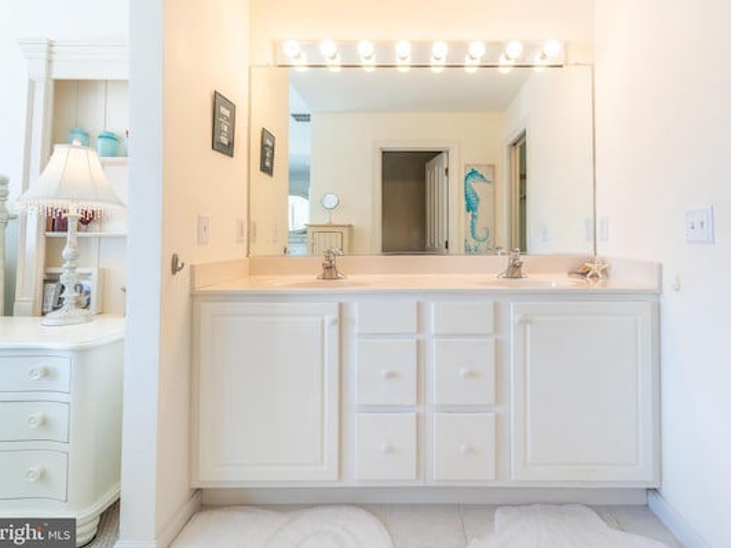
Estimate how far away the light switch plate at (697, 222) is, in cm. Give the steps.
Opposite edges: (699, 207), (699, 244)
True size ≈ 11.5 cm
Size in pixels = 244 - 207 = 37 px
Focal length ≈ 420 px
Depth = focal length * true size / size in pixels = 420 * 11.5 / 37 = 130.5 cm
